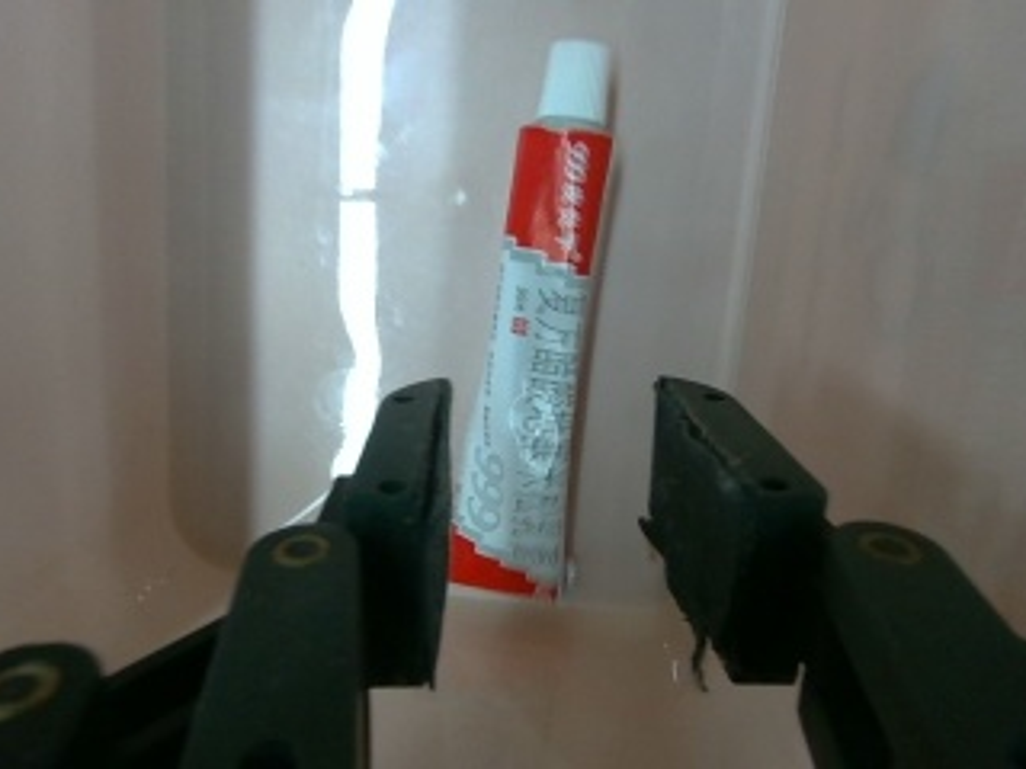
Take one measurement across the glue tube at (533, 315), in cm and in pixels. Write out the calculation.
Real span ≈ 2.2 cm
Opposite edges: (495, 311), (588, 322)
Span in the image = √((588 − 495)² + (322 − 311)²) = 94 px
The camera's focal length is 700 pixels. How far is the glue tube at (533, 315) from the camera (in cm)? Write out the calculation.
Distance from the camera = focal length × real span ÷ span in the image = 700 × 2.2 ÷ 94 = 16.4 cm
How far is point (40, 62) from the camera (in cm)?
13.5
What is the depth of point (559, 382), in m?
0.165
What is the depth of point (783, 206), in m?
0.165
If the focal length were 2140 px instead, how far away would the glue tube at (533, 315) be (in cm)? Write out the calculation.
Distance from the camera = focal length × real span ÷ span in the image = 2140 × 2.2 ÷ 94 = 50.1 cm
